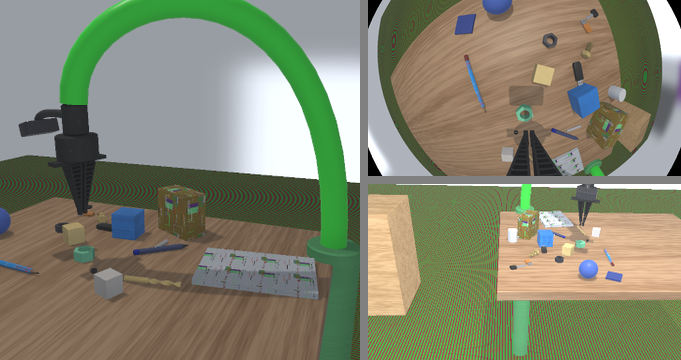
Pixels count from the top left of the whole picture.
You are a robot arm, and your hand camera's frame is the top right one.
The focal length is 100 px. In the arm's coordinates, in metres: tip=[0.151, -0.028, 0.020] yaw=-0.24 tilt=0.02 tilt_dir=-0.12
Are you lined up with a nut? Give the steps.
Nut: pixel (525, 117)
Spot straight below the gripper: (526, 109)
Gap right in the image ≈ -0.002 m
Gap up in the image ≈ -0.013 m
Image right, in the arm's axes = (cos(yaw), sin(yaw)) = (cos(-0.24), sin(-0.24)) = (0.971, -0.238)
Image up, in the arm's axes = (-sin(yaw), cos(yaw)) = (0.238, 0.971)
Move = gap right · image right + gap up · image up = -0.002 · (0.971, -0.238) + (-0.013) · (0.238, 0.971) = (-0.005, -0.012) m
New position = tip + move = (0.151, -0.028) + (-0.005, -0.012) = (0.146, -0.040) m
Length of the move = √((-0.005)² + (-0.012)²) = 0.013 m
Lined up (within 0.02 m)? 0.013 < 0.02, so yes
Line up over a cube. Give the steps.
Cube: pixel (542, 74)
Spot straight below the gripper: (526, 109)
Gap right in the image ≈ 0.026 m
Gap up in the image ≈ 0.080 m
Image right, in the arm's axes = (cos(yaw), sin(yaw)) = (cos(-0.24), sin(-0.24)) = (0.971, -0.238)
Image up, in the arm's axes = (-sin(yaw), cos(yaw)) = (0.238, 0.971)
Move = gap right · image right + gap up · image up = 0.026 · (0.971, -0.238) + 0.080 · (0.238, 0.971) = (0.044, 0.071) m
New position = tip + move = (0.151, -0.028) + (0.044, 0.071) = (0.195, 0.043) m
Length of the move = √(0.044² + 0.071²) = 0.084 m
Lined up to begin with (within 0.02 m)? 0.084 ≥ 0.02, so no
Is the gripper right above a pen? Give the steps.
Pen: pixel (564, 134)
Spot straight below the gripper: (526, 109)
Gap right in the image ≈ 0.098 m
Gap up in the image ≈ -0.069 m
Image right, in the arm's axes = (cos(yaw), sin(yaw)) = (cos(-0.24), sin(-0.24)) = (0.971, -0.238)
Image up, in the arm's axes = (-sin(yaw), cos(yaw)) = (0.238, 0.971)
Move = gap right · image right + gap up · image up = 0.098 · (0.971, -0.238) + (-0.069) · (0.238, 0.971) = (0.079, -0.090) m
New position = tip + move = (0.151, -0.028) + (0.079, -0.090) = (0.230, -0.118) m
Length of the move = √(0.079² + (-0.090)²) = 0.120 m
Lined up (within 0.02 m)? 0.120 ≥ 0.02, so no
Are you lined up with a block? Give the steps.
Block: pixel (584, 100)
Spot straight below the gripper: (526, 109)
Gap right in the image ≈ 0.106 m
Gap up in the image ≈ 0.038 m
Image right, in the arm's axes = (cos(yaw), sin(yaw)) = (cos(-0.24), sin(-0.24)) = (0.971, -0.238)
Image up, in the arm's axes = (-sin(yaw), cos(yaw)) = (0.238, 0.971)
Move = gap right · image right + gap up · image up = 0.106 · (0.971, -0.238) + 0.038 · (0.238, 0.971) = (0.112, 0.012) m
New position = tip + move = (0.151, -0.028) + (0.112, 0.012) = (0.263, -0.016) m
Length of the move = √(0.112² + 0.012²) = 0.113 m
Lined up (within 0.02 m)? 0.113 ≥ 0.02, so no
